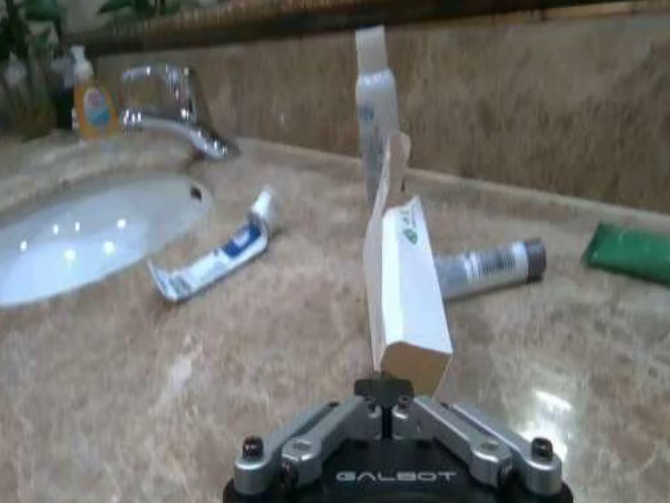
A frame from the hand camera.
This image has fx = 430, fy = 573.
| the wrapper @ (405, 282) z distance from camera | 24 cm. |
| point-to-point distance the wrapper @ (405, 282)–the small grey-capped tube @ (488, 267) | 11 cm. |
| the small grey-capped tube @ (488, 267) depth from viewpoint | 32 cm. |
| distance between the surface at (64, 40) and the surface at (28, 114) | 19 cm. |
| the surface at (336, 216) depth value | 47 cm. |
